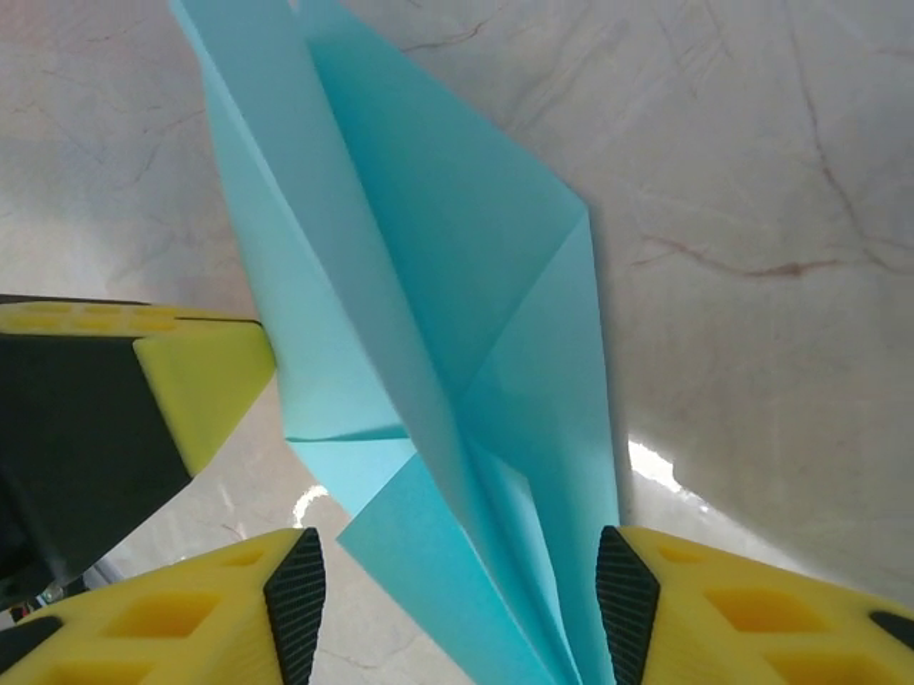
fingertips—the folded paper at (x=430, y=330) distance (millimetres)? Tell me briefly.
Estimated at 56 mm.
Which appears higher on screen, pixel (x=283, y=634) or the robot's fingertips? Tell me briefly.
In the image, the robot's fingertips appear higher than pixel (x=283, y=634).
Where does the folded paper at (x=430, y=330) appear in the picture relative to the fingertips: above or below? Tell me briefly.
In the picture, the folded paper at (x=430, y=330) is above the fingertips.
